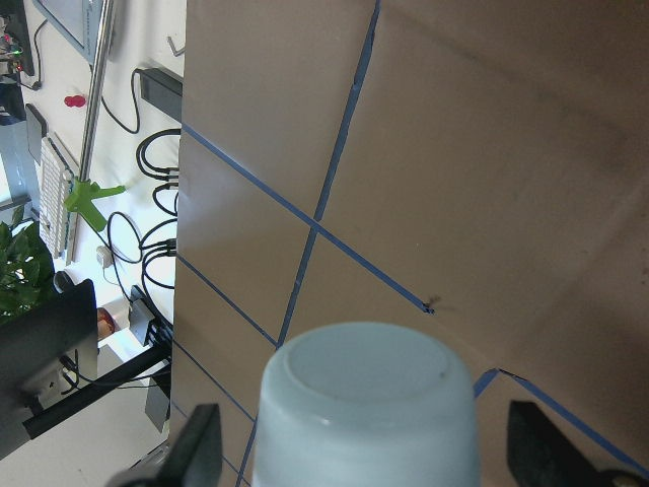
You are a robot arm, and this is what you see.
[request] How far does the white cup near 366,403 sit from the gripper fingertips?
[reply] About 5.0cm.
